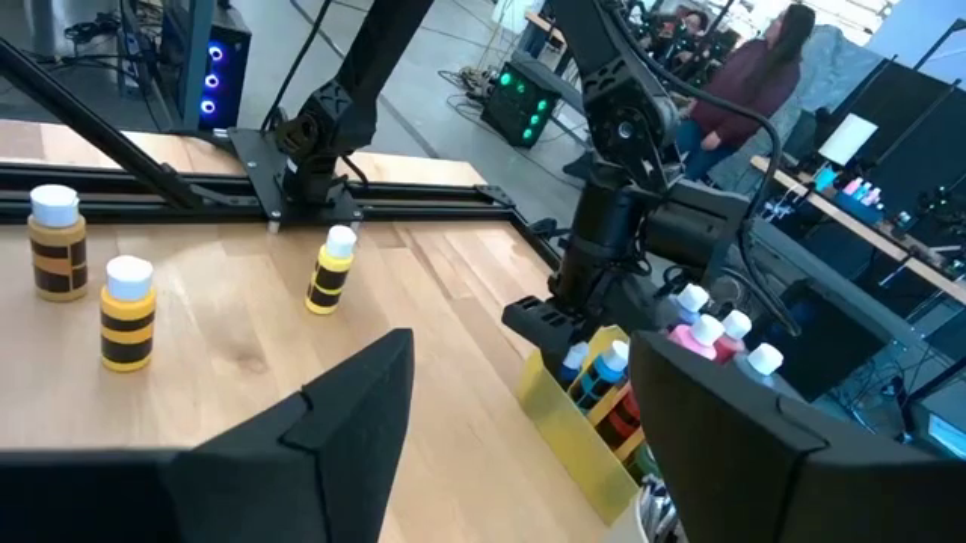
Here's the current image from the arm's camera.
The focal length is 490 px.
Question: Give me the position of the small pink bottle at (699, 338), taking the gripper's closed fingertip point as the reference, in meters along the camera axes (x forward, y left, z up).
Answer: 0.391, -0.213, -0.054

